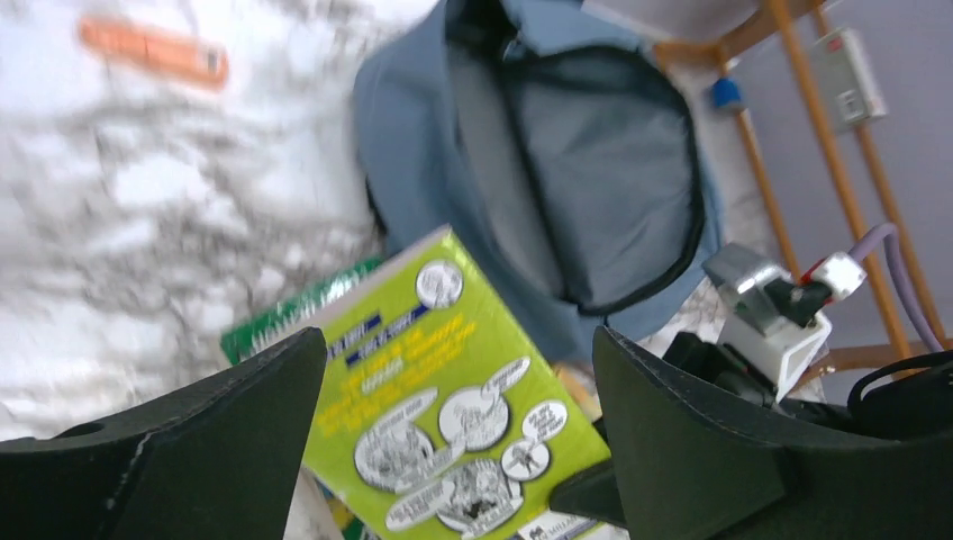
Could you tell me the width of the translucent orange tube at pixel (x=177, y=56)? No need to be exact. Looks like 3cm.
